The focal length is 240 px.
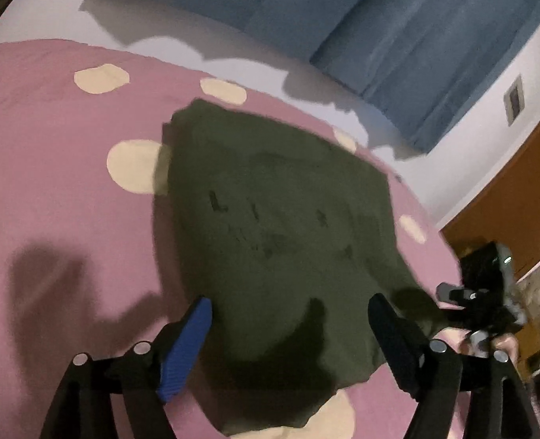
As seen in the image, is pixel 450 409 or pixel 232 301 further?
pixel 232 301

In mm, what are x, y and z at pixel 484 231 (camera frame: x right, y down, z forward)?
(1811, 73, 1459)

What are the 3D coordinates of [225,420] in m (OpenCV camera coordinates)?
(-0.029, 0.115, 0.103)

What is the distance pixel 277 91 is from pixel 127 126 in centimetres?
61.7

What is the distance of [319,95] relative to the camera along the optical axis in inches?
30.87

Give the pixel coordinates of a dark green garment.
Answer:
[278,237]

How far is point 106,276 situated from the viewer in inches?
5.35

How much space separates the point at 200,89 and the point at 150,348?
448 mm

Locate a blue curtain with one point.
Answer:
(385, 27)

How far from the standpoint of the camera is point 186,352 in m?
0.08

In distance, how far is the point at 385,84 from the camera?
72.3 cm

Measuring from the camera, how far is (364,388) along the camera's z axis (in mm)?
170

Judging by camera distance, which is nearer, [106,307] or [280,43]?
[106,307]

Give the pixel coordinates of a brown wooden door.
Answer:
(524,206)

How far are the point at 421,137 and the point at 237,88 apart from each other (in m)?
0.90

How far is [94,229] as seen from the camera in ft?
0.50

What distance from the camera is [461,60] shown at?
59.6 cm

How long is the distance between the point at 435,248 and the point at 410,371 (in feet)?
2.22

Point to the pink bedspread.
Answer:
(50, 190)

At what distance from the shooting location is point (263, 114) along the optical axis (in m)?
0.46

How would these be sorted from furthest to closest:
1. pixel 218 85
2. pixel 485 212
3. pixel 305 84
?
1. pixel 485 212
2. pixel 305 84
3. pixel 218 85
